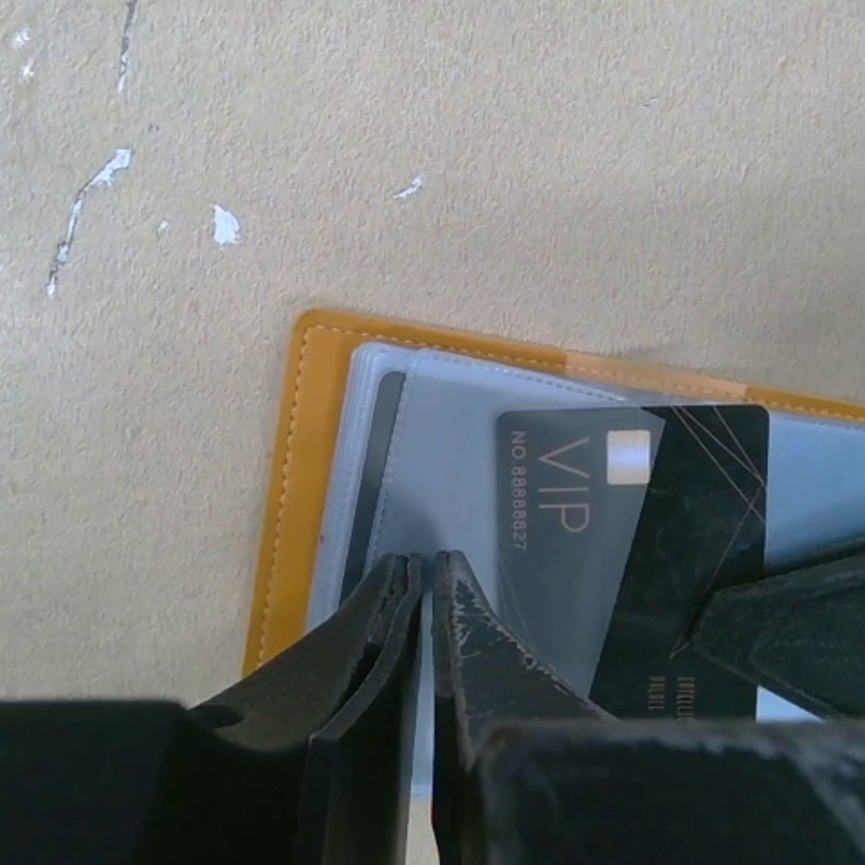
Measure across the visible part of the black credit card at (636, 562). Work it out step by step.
True span ≈ 5.7 cm
Opposite edges: (501, 562), (761, 562)
Span in pixels = 761 − 501 = 260 px
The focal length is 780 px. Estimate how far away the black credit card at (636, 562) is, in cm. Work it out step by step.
Distance = focal length × true span / span in pixels = 780 × 5.7 / 260 = 17.1 cm
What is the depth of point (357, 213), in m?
0.15
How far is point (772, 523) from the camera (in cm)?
16.8
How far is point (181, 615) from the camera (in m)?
0.16
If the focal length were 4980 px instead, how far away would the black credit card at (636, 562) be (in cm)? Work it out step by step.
Distance = focal length × true span / span in pixels = 4980 × 5.7 / 260 = 109.2 cm
